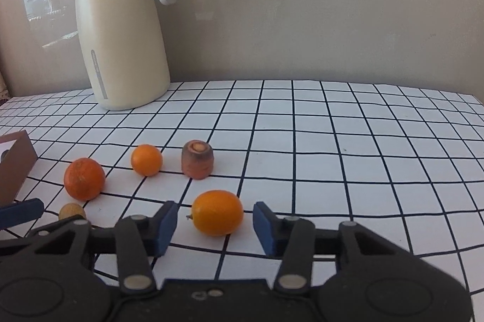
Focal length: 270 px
If y coordinates were measured upward from the bottom edge of the photo, which of the cream thermos jug or the smaller orange at column 147, row 160 would have the larger y?

the cream thermos jug

Someone directly behind the camera, looking where it looks, wants to face the cream thermos jug. Should they turn right or left?

left

Relative to the cream thermos jug, is the camera's pointing error a rightward one?

yes

Zoomed in at the top of this image and scrolling down, which of the smaller orange at column 147, row 160 or the cream thermos jug comes into view first?

the cream thermos jug

Would the cream thermos jug overhang the gripper less than the smaller orange at column 147, row 160 does?

no

If a robot planned a grasp for the cream thermos jug assuming it was the size of the smaller orange at column 147, row 160, would it overestimate or underestimate the object's width?

underestimate

